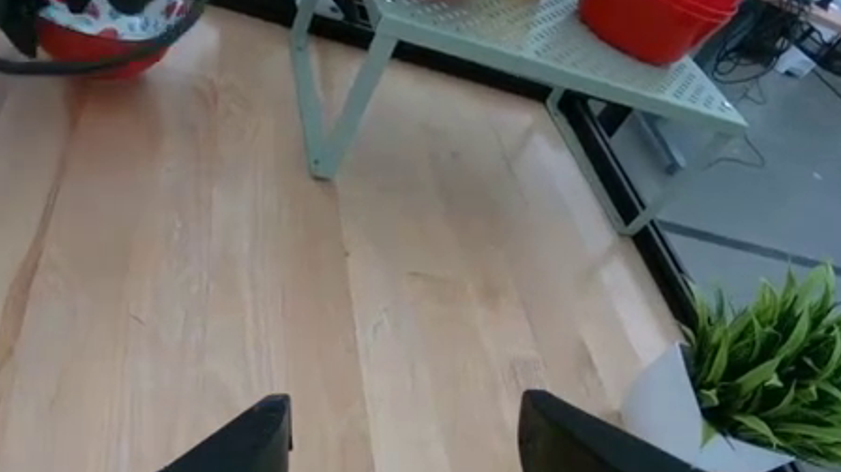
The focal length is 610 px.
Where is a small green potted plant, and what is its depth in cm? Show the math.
Location: (761, 396)
Endpoints: (775, 290), (777, 466)
Size in pixels = √((777 - 775)² + (466 - 290)²) = 176 px
Actual size ≈ 9.9 cm
Depth = focal length × actual size / size in pixels = 610 × 9.9 / 176 = 34.3 cm
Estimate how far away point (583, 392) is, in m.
0.418
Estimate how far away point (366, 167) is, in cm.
49.3
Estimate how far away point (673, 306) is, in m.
0.517
